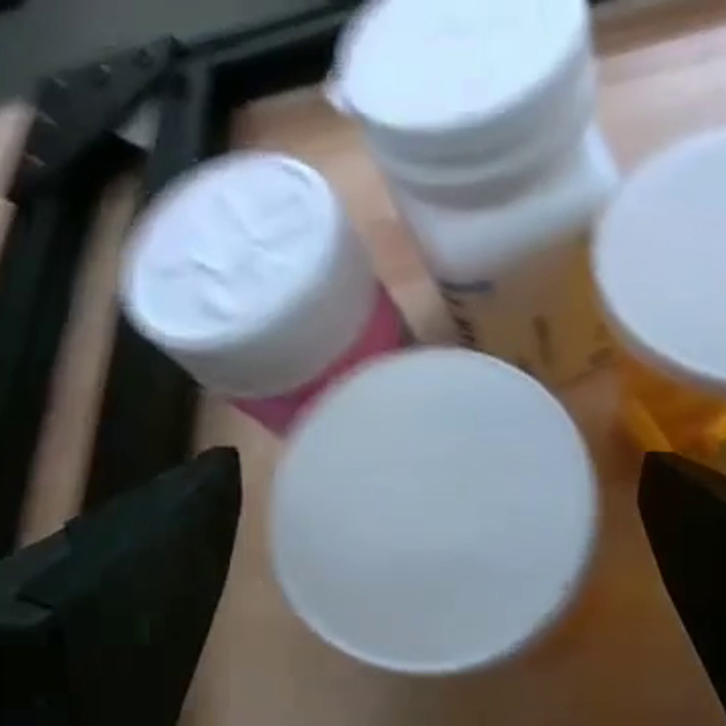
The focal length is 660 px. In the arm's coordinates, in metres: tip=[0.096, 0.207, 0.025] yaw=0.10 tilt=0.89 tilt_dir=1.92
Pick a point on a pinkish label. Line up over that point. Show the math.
Pinkish label: pixel (372, 339)
Where the gripper would land: (455, 481)
Error right in the picture: about -0.010 m
Error up in the picture: about 0.020 m
Picture right, in the arm's axes = (cos(yaw), sin(yaw)) = (cos(0.10), sin(0.10)) = (0.995, 0.100)
Picture up, in the arm's axes = (-sin(yaw), cos(yaw)) = (-0.100, 0.995)
Move = error right * picture right + error up * picture up = -0.010 * (0.995, 0.100) + 0.020 * (-0.100, 0.995) = (-0.012, 0.019) m
Goal = tip + move = (0.096, 0.207) + (-0.012, 0.019) = (0.084, 0.226) m
Length of the move = sqrt((-0.012)^2 + 0.019^2) = 0.022 m
Lined up before moving (within 0.02 m)? 0.022 >= 0.02, so no
